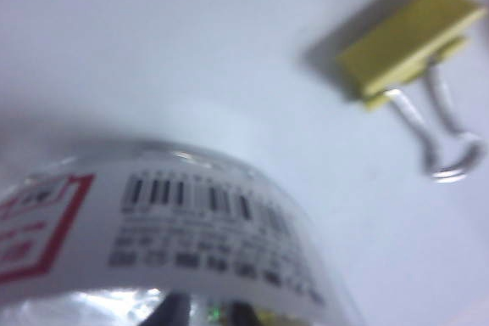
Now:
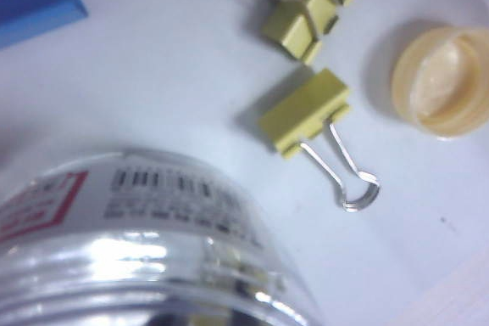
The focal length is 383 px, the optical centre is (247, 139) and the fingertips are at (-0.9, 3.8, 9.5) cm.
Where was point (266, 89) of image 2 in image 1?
[352, 13]
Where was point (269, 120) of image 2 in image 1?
[350, 60]
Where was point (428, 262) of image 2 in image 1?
out of view
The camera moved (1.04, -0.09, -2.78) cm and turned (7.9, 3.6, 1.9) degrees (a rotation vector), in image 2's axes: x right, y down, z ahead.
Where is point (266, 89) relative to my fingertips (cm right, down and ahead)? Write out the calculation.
Same point in image 1: (352, 13)
Lens distortion: small
Corrected for the turn = (352, 13) rotated by (-7.9, -3.6, -1.9) degrees = (320, 68)
Disparity in x = 320 - 266 = 54 px
Pixels from centre = 320 - 247 = 73 px
Depth = (focal length × move right - pixels from centre × move ahead) / disparity = (383 × 1.04 - 73 × (-2.78)) / 54 = (398.32 - (-202.94)) / 54 = 601.26 / 54 = 11.1 cm
Right of the camera = (x - centre x) × depth / focal length = (266 - 247) × 11.1 / 383 = 0.6 cm
Down from the camera = (y - centre y) × depth / focal length = (89 - 139) × 11.1 / 383 = -1.4 cm
Offset = (right, down, depth) - fingertips = (0.6, -1.4, 11.1) - (-0.9, 3.8, 9.5) = (1.5, -5.2, 1.6) cm
Between the fingers? no
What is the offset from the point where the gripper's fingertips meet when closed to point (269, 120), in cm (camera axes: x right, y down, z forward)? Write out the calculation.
Same point in image 1: (350, 60)
Lens distortion: small
Corrected for the turn = (350, 60) rotated by (-7.9, -3.6, -1.9) degrees = (321, 112)
Disparity in x = 321 - 269 = 52 px
Pixels from centre = 321 - 247 = 74 px
Depth = (focal length × move right - pixels from centre × move ahead) / disparity = (383 × 1.04 - 74 × (-2.78)) / 52 = (398.32 - (-205.72)) / 52 = 604.04 / 52 = 11.6 cm
Right of the camera = (x - centre x) × depth / focal length = (269 - 247) × 11.6 / 383 = 0.7 cm
Down from the camera = (y - centre y) × depth / focal length = (120 - 139) × 11.6 / 383 = -0.6 cm
Offset = (right, down, depth) - fingertips = (0.7, -0.6, 11.6) - (-0.9, 3.8, 9.5) = (1.6, -4.4, 2.1) cm
Between the fingers? no
